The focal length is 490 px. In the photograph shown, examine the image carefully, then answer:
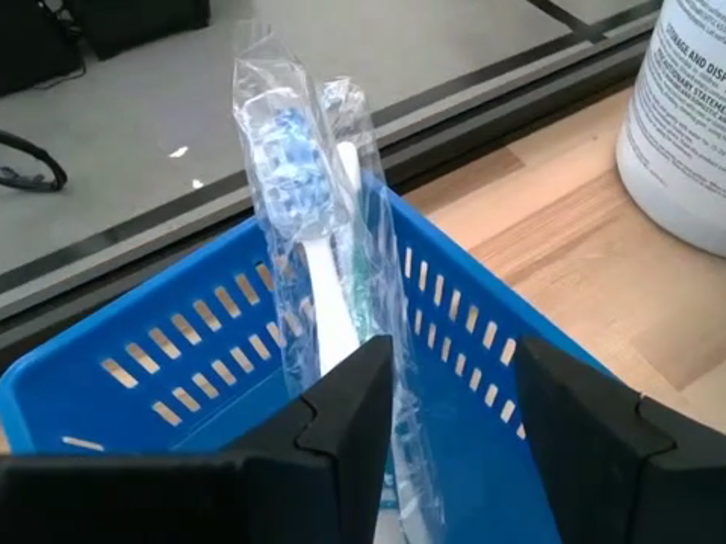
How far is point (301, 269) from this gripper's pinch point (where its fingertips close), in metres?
0.05

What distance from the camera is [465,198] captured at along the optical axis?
218 millimetres

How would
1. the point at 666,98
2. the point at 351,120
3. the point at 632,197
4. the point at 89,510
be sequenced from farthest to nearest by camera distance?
1. the point at 632,197
2. the point at 666,98
3. the point at 351,120
4. the point at 89,510

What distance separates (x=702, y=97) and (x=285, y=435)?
169mm

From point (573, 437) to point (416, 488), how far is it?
0.07 meters

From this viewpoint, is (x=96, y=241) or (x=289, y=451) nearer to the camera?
(x=289, y=451)

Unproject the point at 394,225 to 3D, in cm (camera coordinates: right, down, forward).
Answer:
(1.0, -1.4, 14.5)

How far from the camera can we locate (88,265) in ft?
0.65

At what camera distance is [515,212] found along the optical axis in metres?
0.21

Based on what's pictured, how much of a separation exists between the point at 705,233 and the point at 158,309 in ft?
0.63

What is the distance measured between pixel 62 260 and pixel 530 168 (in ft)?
4.80

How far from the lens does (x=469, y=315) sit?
0.449ft

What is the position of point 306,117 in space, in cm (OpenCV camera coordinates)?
(-1.6, -4.4, 14.1)

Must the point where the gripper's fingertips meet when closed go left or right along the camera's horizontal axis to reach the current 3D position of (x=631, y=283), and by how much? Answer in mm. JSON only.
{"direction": "right", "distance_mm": 83}

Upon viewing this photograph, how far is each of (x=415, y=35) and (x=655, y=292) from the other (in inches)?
73.52

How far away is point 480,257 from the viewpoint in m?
0.20

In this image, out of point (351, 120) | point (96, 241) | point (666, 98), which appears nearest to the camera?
point (351, 120)

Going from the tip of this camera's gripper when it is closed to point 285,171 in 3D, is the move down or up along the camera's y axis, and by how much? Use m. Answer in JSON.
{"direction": "up", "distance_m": 0.047}

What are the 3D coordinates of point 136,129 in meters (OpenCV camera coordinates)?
(-0.739, -0.471, 1.692)

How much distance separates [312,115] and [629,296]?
133 millimetres

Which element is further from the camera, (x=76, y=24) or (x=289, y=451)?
(x=76, y=24)

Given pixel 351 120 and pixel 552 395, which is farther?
pixel 351 120

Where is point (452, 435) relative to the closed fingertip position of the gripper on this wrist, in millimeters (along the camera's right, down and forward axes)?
(8, 33, 48)

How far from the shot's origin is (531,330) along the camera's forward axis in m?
0.12

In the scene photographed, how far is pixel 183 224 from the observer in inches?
8.10

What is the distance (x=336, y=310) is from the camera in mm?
125

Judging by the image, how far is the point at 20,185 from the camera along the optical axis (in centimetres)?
155.3
